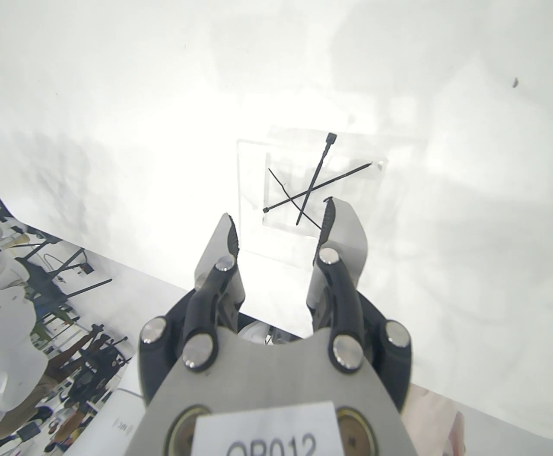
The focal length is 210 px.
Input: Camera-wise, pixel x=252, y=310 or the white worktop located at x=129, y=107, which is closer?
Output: white worktop located at x=129, y=107
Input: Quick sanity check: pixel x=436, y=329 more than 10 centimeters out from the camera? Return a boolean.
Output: True
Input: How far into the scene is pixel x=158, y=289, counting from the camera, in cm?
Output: 209.1
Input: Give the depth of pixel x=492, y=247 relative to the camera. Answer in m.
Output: 0.137
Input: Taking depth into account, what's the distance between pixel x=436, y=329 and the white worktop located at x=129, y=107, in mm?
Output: 369
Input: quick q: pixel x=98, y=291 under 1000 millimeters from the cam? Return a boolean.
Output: False
